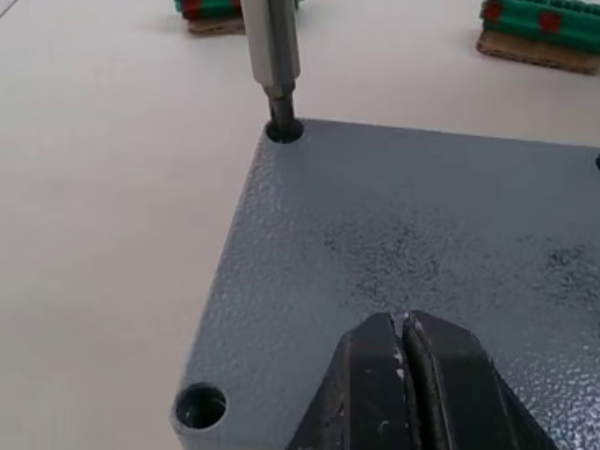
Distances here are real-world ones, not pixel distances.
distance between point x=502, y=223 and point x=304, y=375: 1.8 inches
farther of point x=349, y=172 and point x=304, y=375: point x=349, y=172
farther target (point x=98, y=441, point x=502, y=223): point x=98, y=441
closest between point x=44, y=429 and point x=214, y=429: point x=214, y=429
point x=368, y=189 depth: 4.8 inches
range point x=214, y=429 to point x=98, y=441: 2.7 inches
